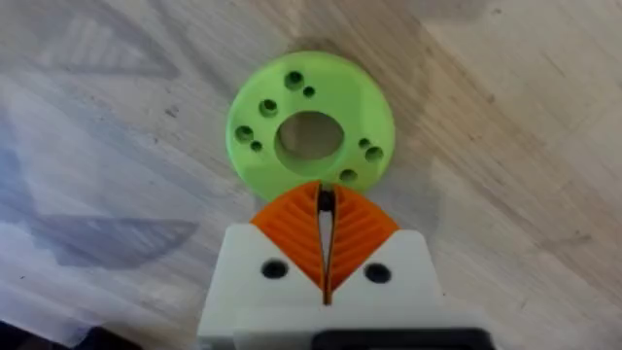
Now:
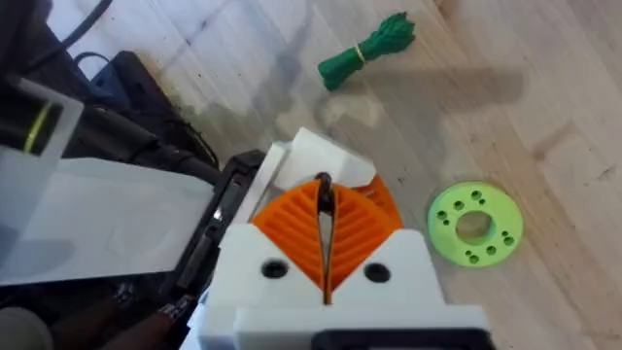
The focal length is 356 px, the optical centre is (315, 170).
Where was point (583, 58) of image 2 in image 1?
out of view
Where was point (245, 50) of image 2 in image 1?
out of view
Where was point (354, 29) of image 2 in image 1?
out of view
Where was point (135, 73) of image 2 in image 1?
out of view
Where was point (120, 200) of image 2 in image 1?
out of view
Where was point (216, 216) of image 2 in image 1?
out of view
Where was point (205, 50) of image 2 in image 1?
out of view
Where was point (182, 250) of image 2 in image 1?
out of view
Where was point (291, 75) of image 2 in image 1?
out of view
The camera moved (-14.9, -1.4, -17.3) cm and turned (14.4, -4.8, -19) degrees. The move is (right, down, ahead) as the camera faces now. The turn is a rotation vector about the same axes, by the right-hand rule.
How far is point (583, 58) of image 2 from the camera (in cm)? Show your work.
Same point in image 1: out of view, so can't triangulate
Depth by eye ≈ 32.3 cm
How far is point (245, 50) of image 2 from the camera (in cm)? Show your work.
Same point in image 1: out of view, so can't triangulate
Depth by eye ≈ 38.2 cm
